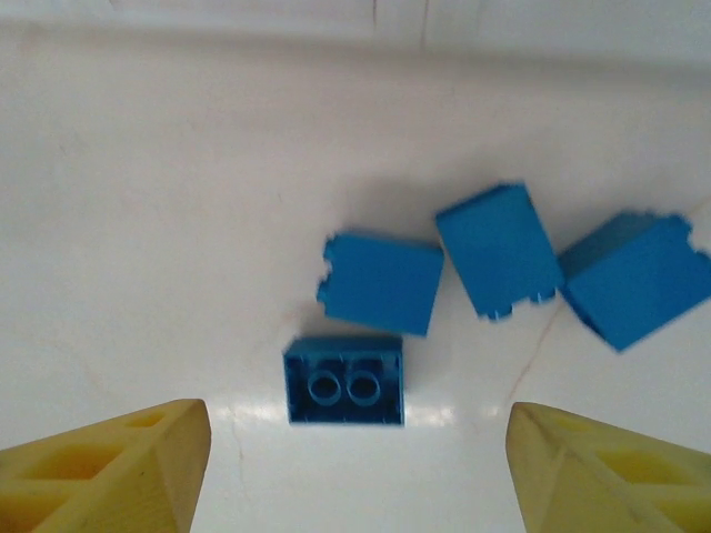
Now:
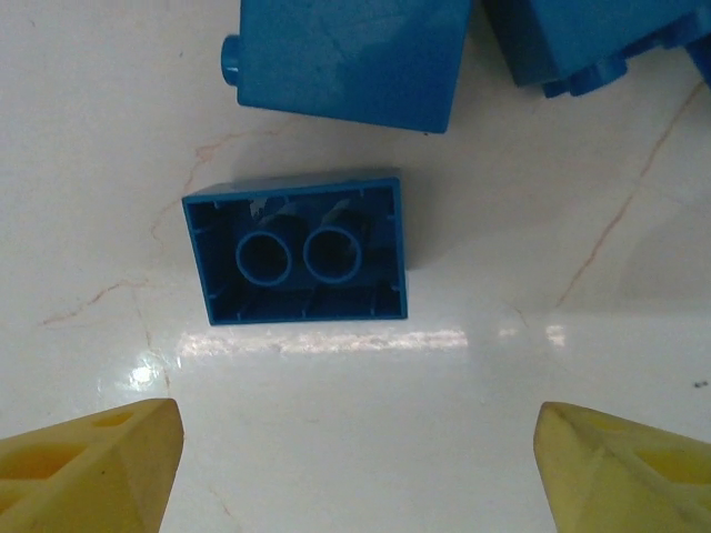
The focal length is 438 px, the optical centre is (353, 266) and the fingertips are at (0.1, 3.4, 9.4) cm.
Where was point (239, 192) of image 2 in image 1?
[314, 352]
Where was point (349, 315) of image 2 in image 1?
[370, 421]
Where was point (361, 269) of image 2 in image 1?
[379, 398]
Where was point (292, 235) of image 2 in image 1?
[341, 377]
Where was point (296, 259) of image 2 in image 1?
[343, 390]
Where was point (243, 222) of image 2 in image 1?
[314, 366]
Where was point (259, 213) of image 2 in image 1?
[324, 362]
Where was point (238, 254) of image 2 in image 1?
[311, 385]
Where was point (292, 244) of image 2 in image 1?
[341, 382]
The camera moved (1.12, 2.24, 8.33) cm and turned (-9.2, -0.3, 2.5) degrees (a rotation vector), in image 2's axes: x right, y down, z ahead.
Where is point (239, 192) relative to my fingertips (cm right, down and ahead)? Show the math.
In image 1: (314, 352)
Lens distortion: small
Without the rotation = (314, 352) rotated by (9.2, 0.3, -2.5) degrees = (319, 282)
Parallax in y = 282 − 192 = 90 px
Pixels from centre = 282 − 266 = 16 px
Depth = (focal length × move down − pixels from centre × move ahead) ÷ parallax = (438 × 2.24 − 16 × 8.33) ÷ 90 = (981.12 − 133.28) ÷ 90 = 847.84 ÷ 90 = 9.4 cm
Right of the camera = (x − centre x) × depth ÷ focal length = (239 − 353) × 9.4 ÷ 438 = -2.4 cm
Down from the camera = (y − centre y) × depth ÷ focal length = (192 − 266) × 9.4 ÷ 438 = -1.6 cm
Offset = (right, down, depth) − fingertips = (-2.4, -1.6, 9.4) − (0.1, 3.4, 9.4) = (-2.5, -5.0, 0.0) cm
Between the fingers? no
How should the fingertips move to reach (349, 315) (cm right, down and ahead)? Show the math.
In image 1: (370, 421)
Lens distortion: small
Without the rotation = (370, 421) rotated by (9.2, 0.3, -2.5) degrees = (377, 345)
Parallax in y = 345 − 315 = 30 px
Pixels from centre = 345 − 266 = 79 px
Depth = (focal length × move down − pixels from centre × move ahead) ÷ parallax = (438 × 2.24 − 79 × 8.33) ÷ 30 = (981.12 − 658.07) ÷ 30 = 323.05 ÷ 30 = 10.8 cm
Right of the camera = (x − centre x) × depth ÷ focal length = (349 − 353) × 10.8 ÷ 438 = -0.1 cm
Down from the camera = (y − centre y) × depth ÷ focal length = (315 − 266) × 10.8 ÷ 438 = 1.2 cm
Offset = (right, down, depth) − fingertips = (-0.1, 1.2, 10.8) − (0.1, 3.4, 9.4) = (-0.2, -2.2, 1.4) cm
Between the fingers? no
